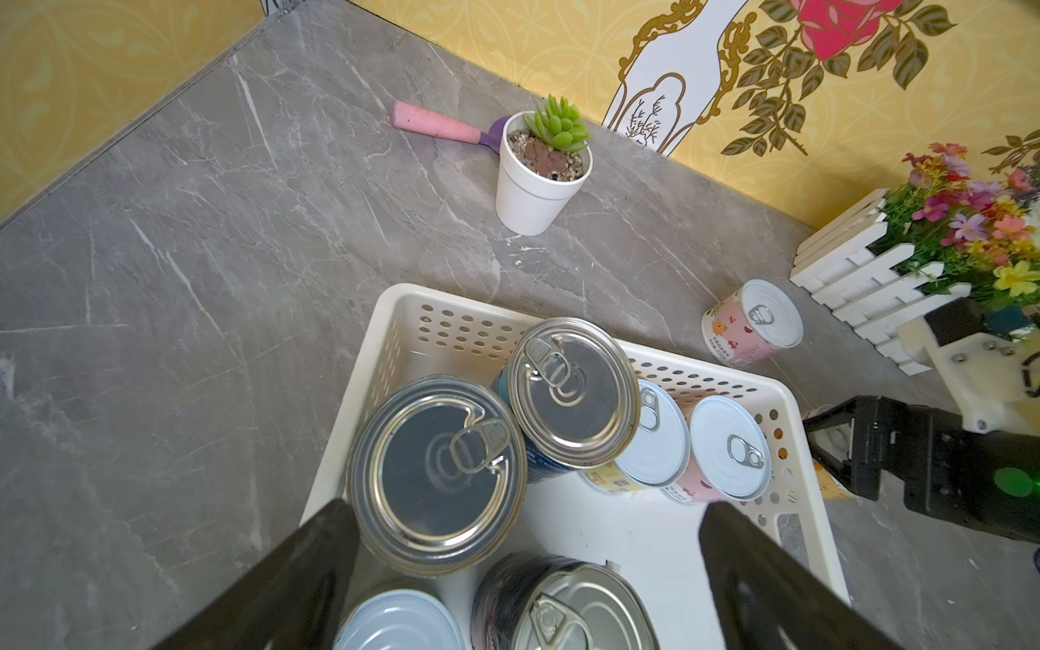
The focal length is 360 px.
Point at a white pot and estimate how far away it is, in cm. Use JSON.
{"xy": [532, 197], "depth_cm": 34.8}
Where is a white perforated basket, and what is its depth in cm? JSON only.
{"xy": [431, 332], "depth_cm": 28.3}
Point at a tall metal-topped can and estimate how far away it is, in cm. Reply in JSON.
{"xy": [569, 387], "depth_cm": 21.7}
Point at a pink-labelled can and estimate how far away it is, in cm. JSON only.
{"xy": [753, 326], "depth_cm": 36.5}
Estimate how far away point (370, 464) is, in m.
0.169
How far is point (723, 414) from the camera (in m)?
0.301
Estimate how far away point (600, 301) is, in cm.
39.9
